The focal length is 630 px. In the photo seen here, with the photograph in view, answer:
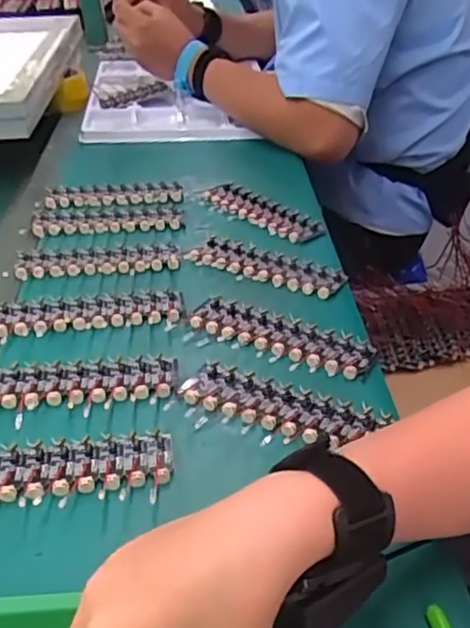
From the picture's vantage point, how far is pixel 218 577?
24.1 centimetres

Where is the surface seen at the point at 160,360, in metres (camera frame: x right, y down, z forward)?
(-0.058, 0.037, 0.501)

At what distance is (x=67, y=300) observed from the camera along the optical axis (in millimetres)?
577

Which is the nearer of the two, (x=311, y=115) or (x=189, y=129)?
(x=311, y=115)

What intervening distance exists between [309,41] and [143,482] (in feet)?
1.979

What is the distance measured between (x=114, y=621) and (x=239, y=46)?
3.593 feet

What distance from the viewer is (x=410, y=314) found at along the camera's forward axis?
0.915 m

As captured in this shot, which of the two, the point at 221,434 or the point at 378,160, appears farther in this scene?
the point at 378,160

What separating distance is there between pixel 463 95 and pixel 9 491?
32.95 inches

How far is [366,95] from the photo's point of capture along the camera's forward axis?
2.708 ft

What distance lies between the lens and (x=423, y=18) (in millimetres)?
847

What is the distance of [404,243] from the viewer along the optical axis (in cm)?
107.8

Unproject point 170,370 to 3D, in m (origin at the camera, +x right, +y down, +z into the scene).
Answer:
(-0.050, 0.045, 0.491)

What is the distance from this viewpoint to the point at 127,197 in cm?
75.3

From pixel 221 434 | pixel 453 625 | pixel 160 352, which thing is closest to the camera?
pixel 453 625

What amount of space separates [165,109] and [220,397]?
68.6 centimetres

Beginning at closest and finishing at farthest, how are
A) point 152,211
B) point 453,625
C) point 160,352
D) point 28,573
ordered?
1. point 453,625
2. point 28,573
3. point 160,352
4. point 152,211

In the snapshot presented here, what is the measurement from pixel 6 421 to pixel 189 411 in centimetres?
12.7

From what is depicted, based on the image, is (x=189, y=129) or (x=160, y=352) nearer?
(x=160, y=352)

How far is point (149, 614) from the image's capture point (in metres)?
0.233

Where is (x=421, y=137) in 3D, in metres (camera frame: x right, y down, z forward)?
(0.279, -0.260, 0.956)

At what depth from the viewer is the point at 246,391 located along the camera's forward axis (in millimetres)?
469

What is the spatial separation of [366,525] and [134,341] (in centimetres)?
30.3
